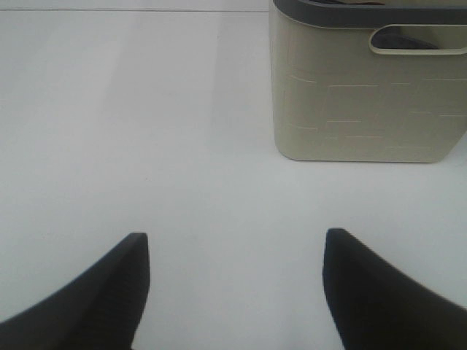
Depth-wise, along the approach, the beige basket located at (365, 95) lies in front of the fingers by 24.5 centimetres.
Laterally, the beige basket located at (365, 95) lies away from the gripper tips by 13.0 centimetres to the right.
